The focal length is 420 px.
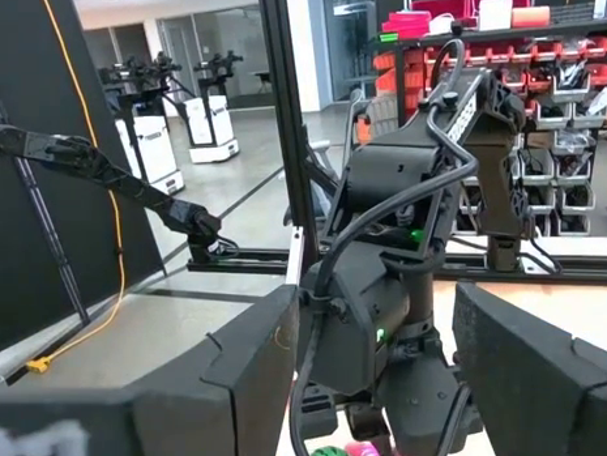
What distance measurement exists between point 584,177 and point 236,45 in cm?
415.7

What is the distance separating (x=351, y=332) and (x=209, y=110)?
15.826ft

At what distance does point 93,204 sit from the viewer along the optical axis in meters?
2.368

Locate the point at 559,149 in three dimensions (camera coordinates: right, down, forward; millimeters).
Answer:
(1250, -383, 1970)

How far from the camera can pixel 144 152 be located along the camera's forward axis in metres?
3.648

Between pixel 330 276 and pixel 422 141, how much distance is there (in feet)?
0.385

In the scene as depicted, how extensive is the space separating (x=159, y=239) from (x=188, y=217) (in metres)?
2.416

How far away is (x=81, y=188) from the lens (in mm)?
2306

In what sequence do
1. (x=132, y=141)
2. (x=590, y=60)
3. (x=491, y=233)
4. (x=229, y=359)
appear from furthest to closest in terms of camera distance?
(x=132, y=141) > (x=590, y=60) > (x=491, y=233) > (x=229, y=359)

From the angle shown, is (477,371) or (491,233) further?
(491,233)

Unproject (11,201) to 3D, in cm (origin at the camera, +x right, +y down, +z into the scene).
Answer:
(-135.4, -12.1, 204.6)

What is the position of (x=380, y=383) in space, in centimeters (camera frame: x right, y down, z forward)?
(5.6, 11.2, 30.2)

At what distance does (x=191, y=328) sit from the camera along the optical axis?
213.2cm

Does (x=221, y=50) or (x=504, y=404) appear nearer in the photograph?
(x=504, y=404)

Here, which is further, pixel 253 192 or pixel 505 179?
pixel 253 192

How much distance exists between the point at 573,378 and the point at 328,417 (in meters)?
0.274

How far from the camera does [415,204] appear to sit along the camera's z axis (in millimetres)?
269

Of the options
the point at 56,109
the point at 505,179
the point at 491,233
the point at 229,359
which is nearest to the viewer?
the point at 229,359

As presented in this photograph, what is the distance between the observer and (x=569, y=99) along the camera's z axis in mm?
1851

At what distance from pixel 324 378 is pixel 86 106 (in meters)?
2.448

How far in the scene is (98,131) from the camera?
7.700 ft

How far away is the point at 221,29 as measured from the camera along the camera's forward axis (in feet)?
16.071

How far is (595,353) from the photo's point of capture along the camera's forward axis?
0.064m
